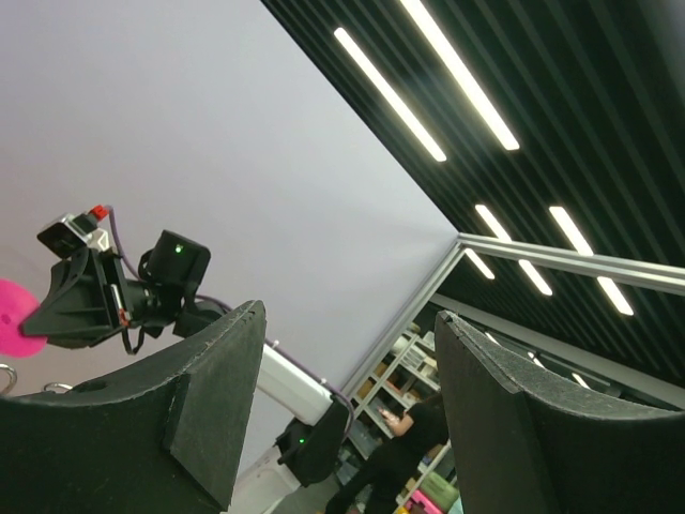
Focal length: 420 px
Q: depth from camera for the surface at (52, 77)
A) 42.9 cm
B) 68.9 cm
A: B
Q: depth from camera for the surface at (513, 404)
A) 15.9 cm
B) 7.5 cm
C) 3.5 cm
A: B
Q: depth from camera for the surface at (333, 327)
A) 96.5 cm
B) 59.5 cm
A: A
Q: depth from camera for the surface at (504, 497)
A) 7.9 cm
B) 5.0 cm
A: A
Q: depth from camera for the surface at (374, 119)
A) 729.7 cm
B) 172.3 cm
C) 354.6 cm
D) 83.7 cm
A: C
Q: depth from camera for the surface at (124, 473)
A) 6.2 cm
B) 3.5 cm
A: A
